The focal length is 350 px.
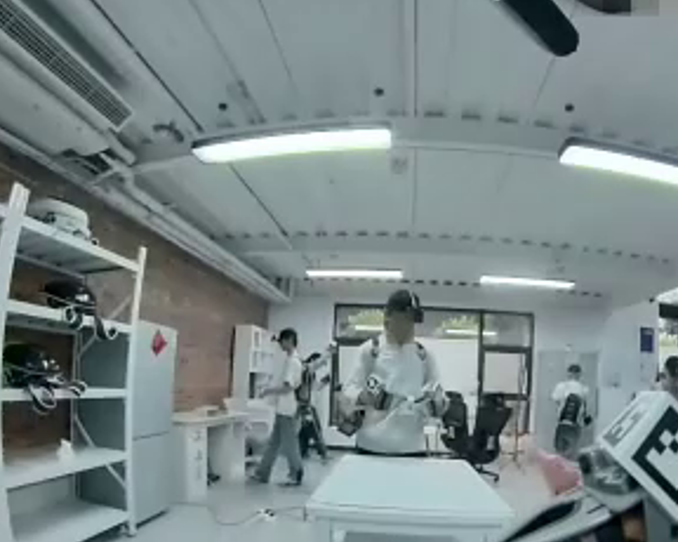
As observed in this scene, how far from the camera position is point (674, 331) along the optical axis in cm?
403.9

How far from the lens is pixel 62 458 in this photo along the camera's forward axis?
1604 mm

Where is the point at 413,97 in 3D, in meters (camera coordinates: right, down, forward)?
(0.421, -1.075, 2.182)

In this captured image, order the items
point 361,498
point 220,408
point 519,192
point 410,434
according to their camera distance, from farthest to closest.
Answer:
point 220,408, point 519,192, point 410,434, point 361,498

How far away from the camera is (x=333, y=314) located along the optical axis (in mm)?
4830

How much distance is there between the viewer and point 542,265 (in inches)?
154.41

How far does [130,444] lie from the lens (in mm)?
2020

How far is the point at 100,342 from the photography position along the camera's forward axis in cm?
229.6

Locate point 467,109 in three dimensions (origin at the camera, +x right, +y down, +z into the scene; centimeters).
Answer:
(76.0, -104.4, 218.4)

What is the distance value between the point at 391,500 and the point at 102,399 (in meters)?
2.25

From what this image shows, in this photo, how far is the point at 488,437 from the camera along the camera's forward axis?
3.47m

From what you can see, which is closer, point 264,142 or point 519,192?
point 264,142

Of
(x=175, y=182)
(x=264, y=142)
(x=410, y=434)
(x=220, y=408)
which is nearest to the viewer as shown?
(x=410, y=434)

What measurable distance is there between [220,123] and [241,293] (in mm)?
2917

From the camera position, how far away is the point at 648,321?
4069 millimetres

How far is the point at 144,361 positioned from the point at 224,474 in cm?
181.3

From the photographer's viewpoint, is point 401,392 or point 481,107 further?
point 481,107

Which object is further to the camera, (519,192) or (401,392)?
(519,192)

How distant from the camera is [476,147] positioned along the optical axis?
7.162ft

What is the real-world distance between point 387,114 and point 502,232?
204.8 centimetres

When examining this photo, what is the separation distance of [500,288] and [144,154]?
416.8 cm

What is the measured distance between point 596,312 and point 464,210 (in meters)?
2.68

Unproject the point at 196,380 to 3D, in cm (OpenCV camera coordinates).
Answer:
(-167.0, 117.8, 387.8)
